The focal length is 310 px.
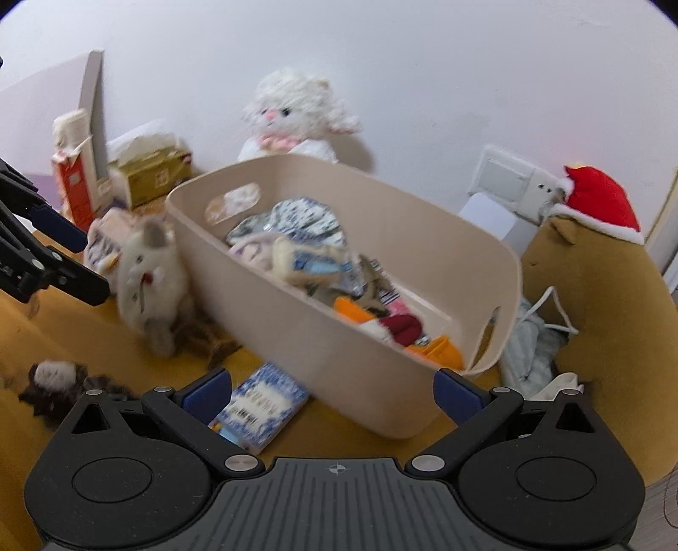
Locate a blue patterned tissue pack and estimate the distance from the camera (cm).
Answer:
(263,407), 22.4 cm

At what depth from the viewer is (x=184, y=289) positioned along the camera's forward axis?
0.842ft

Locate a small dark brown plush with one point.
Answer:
[55, 377]

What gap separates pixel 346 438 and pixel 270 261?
6.06 inches

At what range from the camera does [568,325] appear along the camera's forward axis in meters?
0.317

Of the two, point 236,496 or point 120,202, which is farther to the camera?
point 120,202

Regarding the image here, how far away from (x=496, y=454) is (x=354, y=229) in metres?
0.341

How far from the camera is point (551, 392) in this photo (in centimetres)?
29.8

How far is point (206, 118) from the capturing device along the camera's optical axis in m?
0.475

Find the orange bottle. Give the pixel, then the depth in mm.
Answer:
[441,352], 239 mm

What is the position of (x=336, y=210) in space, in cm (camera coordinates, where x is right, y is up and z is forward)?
(0.1, 10.7, 37.5)

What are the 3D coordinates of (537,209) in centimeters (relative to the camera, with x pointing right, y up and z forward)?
(33.8, 14.8, 43.6)

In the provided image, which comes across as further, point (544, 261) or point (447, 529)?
point (544, 261)

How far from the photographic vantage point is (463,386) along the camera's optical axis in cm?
10.3

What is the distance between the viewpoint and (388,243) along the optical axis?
360 millimetres

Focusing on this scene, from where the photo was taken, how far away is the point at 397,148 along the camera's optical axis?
449mm

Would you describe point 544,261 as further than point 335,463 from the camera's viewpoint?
Yes

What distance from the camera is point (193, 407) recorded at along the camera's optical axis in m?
0.093

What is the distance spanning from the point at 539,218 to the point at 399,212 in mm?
299

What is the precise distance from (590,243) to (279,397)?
0.411 m
